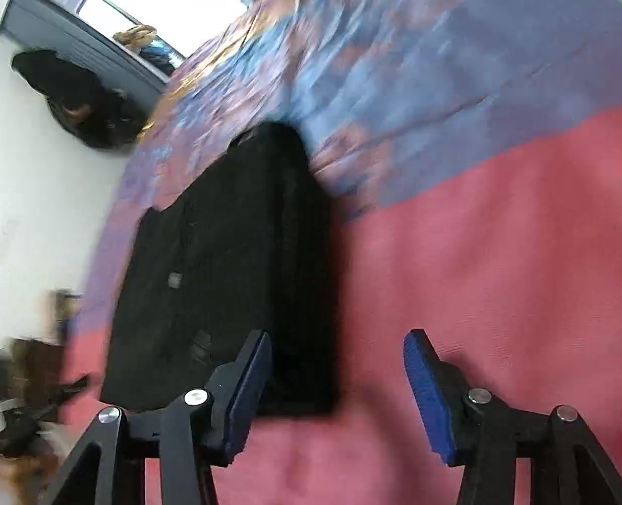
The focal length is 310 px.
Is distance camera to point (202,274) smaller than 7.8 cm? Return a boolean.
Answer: false
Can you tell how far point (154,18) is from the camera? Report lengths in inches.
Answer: I'd say 88.5 in.
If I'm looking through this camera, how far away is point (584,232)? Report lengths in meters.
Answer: About 0.109 m.
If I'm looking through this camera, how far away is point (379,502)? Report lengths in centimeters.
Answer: I'd estimate 11.4 cm.
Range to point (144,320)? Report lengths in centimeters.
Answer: It's 24.3 cm away.
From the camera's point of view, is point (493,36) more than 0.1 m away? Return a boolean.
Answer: true
